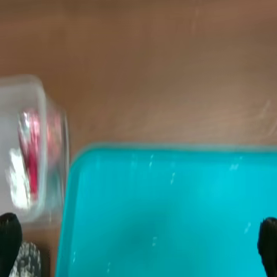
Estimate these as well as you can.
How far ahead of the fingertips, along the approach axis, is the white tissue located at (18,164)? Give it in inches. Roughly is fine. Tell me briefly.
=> Roughly 10 in ahead of the tips.
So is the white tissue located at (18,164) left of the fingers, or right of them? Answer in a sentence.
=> It's left for the white tissue located at (18,164).
